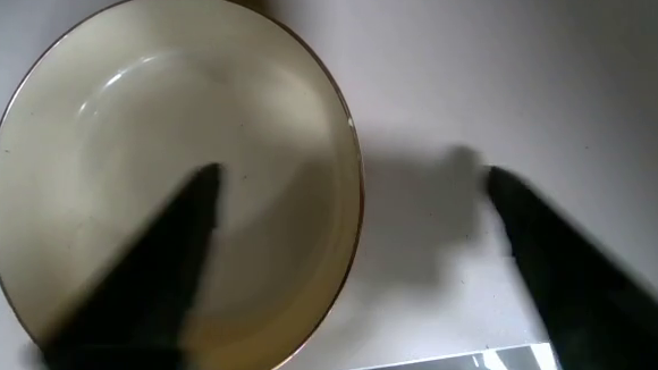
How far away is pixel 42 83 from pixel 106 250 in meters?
0.078

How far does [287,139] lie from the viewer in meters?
0.163

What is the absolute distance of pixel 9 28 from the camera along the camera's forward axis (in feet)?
0.610

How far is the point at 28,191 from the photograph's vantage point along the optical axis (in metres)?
0.166

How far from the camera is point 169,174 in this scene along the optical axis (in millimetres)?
172

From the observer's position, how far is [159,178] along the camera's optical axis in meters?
0.173

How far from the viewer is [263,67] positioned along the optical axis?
160 mm

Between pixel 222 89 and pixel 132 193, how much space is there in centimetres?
6.5

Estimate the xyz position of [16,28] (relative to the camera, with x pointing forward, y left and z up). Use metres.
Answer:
(0.186, 0.155, 0.078)

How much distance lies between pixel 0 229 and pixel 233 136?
105mm

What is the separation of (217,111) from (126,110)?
4.4 cm

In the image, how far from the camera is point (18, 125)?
6.40 inches

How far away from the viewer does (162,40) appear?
0.542ft

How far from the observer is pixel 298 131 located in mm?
161

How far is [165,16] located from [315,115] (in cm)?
7.6

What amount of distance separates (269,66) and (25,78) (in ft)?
0.340

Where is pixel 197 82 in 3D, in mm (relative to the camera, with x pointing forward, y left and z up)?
(170, 59, 47)

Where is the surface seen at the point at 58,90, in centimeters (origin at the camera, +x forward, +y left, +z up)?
(16.7, 12.1, 4.2)
